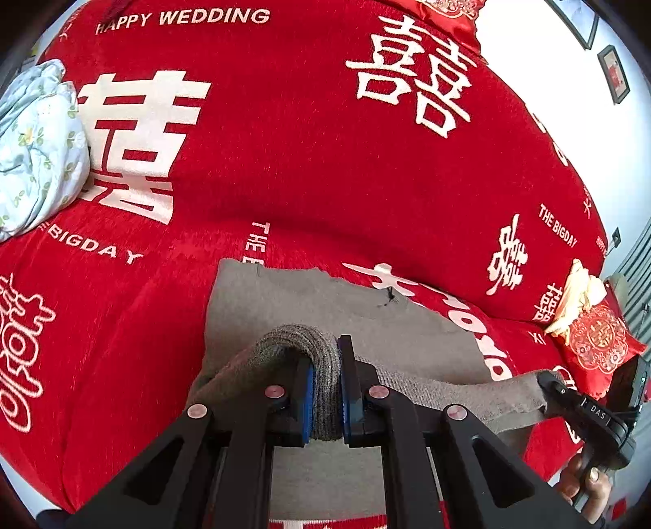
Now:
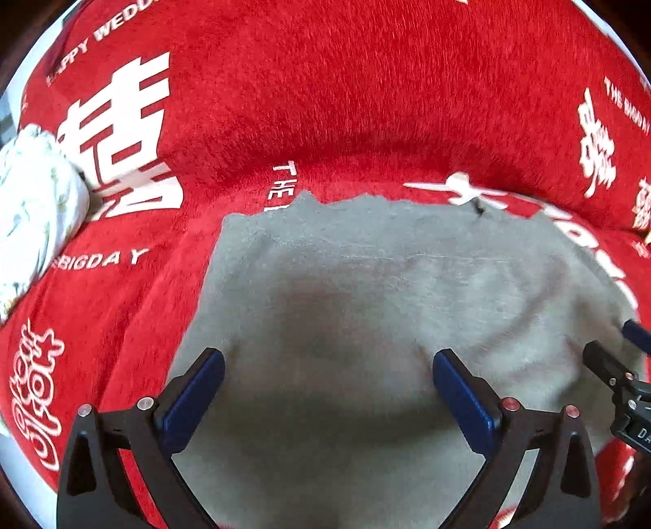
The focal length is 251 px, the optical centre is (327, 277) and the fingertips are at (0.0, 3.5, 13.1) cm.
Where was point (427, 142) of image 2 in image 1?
[365, 238]
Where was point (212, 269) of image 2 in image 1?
[214, 299]
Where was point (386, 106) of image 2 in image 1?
[347, 208]
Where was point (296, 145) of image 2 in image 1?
[276, 214]
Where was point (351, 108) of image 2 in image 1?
[324, 203]
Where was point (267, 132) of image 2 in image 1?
[262, 198]
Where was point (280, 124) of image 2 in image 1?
[274, 196]
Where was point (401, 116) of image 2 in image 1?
[355, 218]
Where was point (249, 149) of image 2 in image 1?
[243, 203]
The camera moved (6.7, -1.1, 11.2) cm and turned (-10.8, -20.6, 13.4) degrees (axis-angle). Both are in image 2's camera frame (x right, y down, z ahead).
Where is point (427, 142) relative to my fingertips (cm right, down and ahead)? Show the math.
In image 1: (365, 238)
Lens distortion: too large to triangulate
Depth by eye: about 26.1 cm
Right of the camera: about 12.2 cm
Down from the camera: about -16.7 cm
From the fingertips = (right, down, depth) - fingertips = (12.2, -16.7, 26.1) - (0.0, 3.5, 13.1) = (12.2, -20.2, 13.0) cm
Is that point where the fingertips would close? no
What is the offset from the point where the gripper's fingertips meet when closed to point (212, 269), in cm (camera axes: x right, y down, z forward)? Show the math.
In image 1: (214, 299)
Lens distortion: small
Corrected for the turn = (214, 299) rotated by (10.8, 20.6, -13.4) degrees = (313, 265)
Shift in x = 313 - 212 = 101 px
Pixels from centre = 313 - 327 = -14 px
Depth = (focal length * move right - pixels from centre * move ahead) / shift = (251 * 6.7 - (-14) * 11.2) / 101 = (1681.7 - (-156.8)) / 101 = 1838.5 / 101 = 18.2 cm
Right of the camera: about -9.0 cm
Down from the camera: about -0.6 cm
From the fingertips = (right, down, depth) - fingertips = (-9.0, -0.6, 18.2) - (0.0, 3.5, 13.1) = (-9.0, -4.1, 5.1) cm
Is that point where the fingertips would close? no
